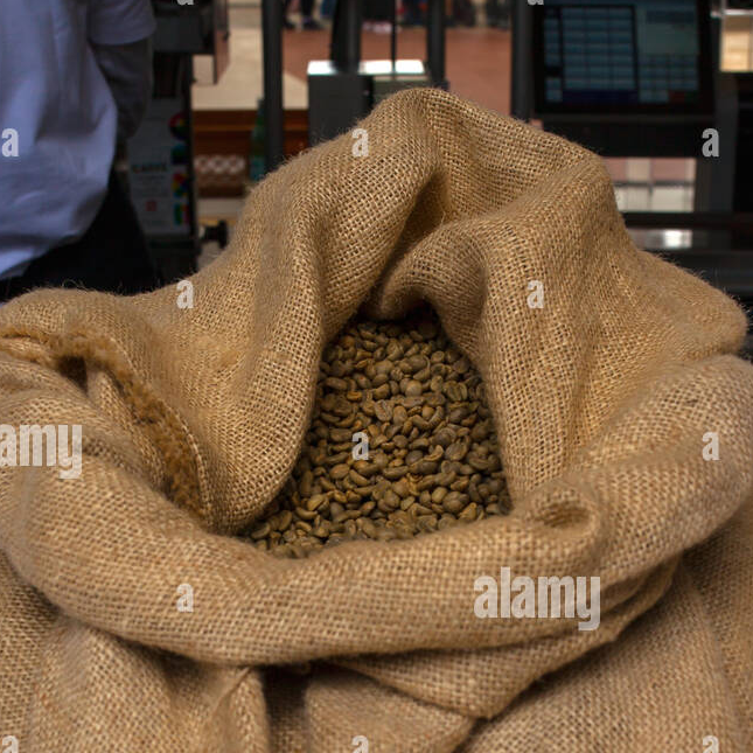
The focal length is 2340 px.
The range from the camera to the pile of coffee beans is 1.4 m.
As the crow flies, the pile of coffee beans @ <389, 444> to the open jute sack @ <358, 690> is 0.2 m.
The camera sees the open jute sack @ <358, 690> at a depth of 1.2 m.
